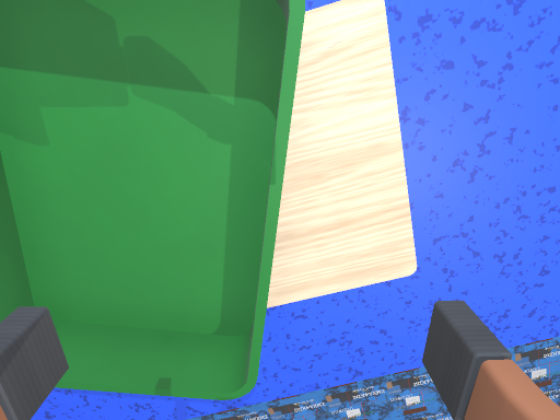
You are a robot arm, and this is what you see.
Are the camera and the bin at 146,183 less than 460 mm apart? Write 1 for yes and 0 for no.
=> 1
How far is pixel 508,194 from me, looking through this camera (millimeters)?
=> 261 mm.
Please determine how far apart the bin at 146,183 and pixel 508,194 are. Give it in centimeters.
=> 30.6 cm.
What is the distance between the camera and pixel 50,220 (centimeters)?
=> 26.2 cm.
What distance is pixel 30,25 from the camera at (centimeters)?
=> 20.9 cm.
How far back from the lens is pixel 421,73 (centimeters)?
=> 22.5 cm.
